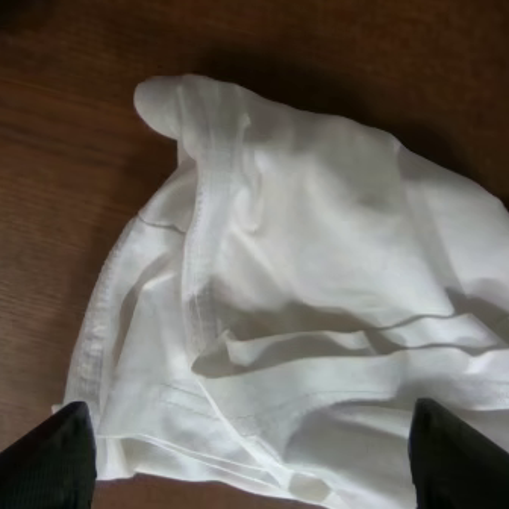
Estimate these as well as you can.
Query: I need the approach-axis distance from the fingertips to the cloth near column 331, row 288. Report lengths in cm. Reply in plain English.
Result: To be level with the cloth near column 331, row 288, the gripper must still advance 8.5 centimeters.
